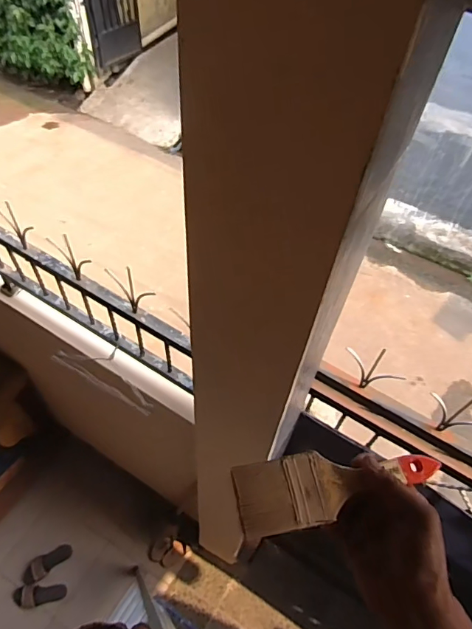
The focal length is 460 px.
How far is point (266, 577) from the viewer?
2204 millimetres

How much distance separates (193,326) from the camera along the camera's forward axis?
2.519ft

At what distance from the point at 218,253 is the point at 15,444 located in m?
2.02

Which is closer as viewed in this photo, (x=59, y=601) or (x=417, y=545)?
(x=417, y=545)

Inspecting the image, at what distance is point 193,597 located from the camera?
2123 mm

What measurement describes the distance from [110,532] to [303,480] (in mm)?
2155

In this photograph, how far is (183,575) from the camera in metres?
2.19

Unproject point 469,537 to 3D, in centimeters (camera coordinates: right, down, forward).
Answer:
(64.8, 61.7, 126.0)

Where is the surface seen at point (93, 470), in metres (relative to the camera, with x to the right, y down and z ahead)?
(-0.728, 0.796, 2.346)

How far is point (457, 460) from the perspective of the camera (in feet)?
3.44

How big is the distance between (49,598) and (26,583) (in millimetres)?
126

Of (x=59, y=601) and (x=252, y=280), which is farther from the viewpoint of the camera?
(x=59, y=601)

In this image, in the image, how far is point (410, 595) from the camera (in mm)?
376

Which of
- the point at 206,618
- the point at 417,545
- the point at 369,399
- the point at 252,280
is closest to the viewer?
the point at 417,545

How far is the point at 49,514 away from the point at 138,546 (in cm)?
47.1

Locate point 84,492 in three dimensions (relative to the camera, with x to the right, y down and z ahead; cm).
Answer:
(-76.5, 89.5, 231.9)

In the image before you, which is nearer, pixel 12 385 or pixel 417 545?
pixel 417 545

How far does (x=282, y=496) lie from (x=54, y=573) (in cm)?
222.3

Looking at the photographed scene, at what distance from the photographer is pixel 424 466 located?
0.45 meters

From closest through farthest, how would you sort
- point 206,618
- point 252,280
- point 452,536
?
1. point 252,280
2. point 452,536
3. point 206,618

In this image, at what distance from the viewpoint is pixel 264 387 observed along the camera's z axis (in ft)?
2.51

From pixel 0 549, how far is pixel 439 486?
2.02 m

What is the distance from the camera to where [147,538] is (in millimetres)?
2231
